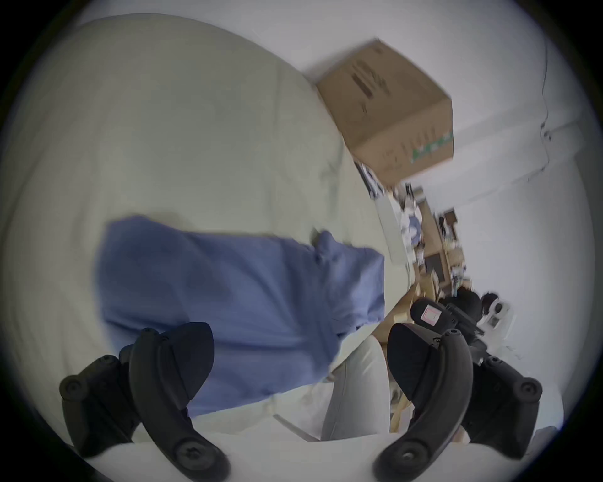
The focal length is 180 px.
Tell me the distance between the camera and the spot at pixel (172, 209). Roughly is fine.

about 15 centimeters

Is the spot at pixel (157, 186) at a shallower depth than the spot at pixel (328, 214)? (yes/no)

yes

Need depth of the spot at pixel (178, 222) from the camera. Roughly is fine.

about 15 centimeters

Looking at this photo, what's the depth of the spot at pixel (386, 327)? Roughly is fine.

about 109 centimeters

